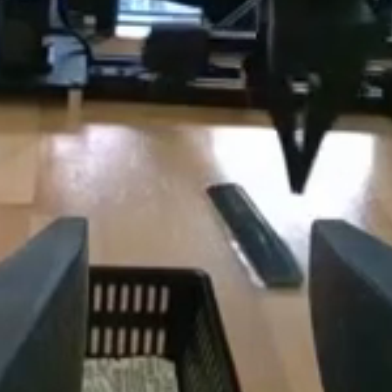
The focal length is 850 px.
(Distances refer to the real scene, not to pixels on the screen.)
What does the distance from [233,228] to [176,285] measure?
159 millimetres

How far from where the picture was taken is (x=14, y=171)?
62.8 centimetres

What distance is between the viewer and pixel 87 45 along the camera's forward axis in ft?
2.650

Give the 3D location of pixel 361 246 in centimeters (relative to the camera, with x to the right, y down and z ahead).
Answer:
(1.8, 0.5, 9.8)

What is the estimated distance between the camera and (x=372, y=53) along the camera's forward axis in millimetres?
459

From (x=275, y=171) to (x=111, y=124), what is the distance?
5.75 inches

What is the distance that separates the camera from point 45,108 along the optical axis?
731 mm

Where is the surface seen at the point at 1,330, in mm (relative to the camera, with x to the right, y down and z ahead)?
(-17, 11, 73)

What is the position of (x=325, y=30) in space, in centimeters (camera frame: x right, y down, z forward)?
(6.8, -9.0, 45.7)

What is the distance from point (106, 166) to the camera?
651 millimetres

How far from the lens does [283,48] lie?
0.466m

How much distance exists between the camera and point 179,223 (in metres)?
0.591

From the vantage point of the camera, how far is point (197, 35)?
0.498 meters

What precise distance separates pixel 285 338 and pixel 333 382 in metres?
0.403

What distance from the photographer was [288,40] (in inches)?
18.23
